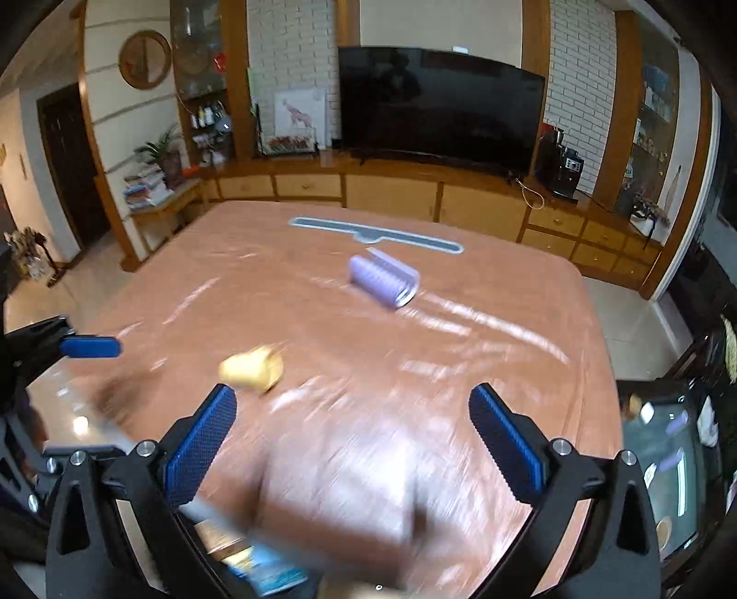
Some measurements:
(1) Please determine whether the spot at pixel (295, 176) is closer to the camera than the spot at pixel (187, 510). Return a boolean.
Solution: false
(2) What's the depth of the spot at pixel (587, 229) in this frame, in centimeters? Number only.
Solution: 136.9
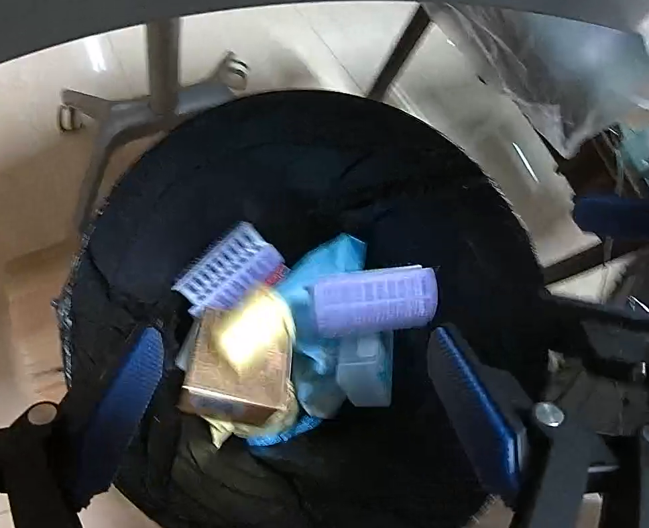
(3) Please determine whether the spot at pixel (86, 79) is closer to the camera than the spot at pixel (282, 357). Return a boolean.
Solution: false
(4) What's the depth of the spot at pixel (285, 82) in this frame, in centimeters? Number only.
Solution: 101.2
